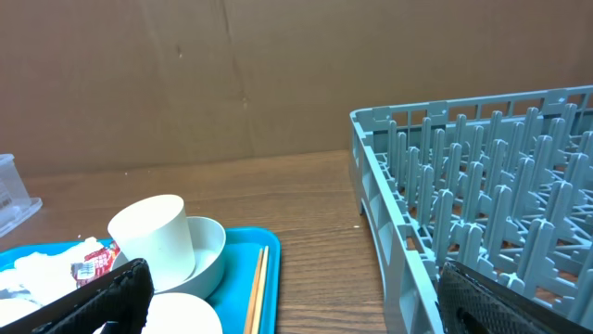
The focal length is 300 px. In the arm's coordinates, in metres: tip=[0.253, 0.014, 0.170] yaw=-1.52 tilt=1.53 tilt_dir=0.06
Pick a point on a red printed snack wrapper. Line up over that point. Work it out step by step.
Red printed snack wrapper: pixel (94, 268)
Spot straight below the gripper: below the picture
Error right in the picture ≈ -0.265 m
Error up in the picture ≈ 0.192 m
Picture right, in the arm's axes = (cos(yaw), sin(yaw)) = (cos(-1.52), sin(-1.52)) = (0.051, -0.999)
Picture up, in the arm's axes = (-sin(yaw), cos(yaw)) = (0.999, 0.051)
Move = error right * picture right + error up * picture up = -0.265 * (0.051, -0.999) + 0.192 * (0.999, 0.051) = (0.178, 0.275) m
New position = tip + move = (0.253, 0.014) + (0.178, 0.275) = (0.431, 0.289) m
Distance to move = sqrt(0.178^2 + 0.275^2) = 0.328 m
Lined up to begin with (within 0.02 m)? 0.328 >= 0.02, so no
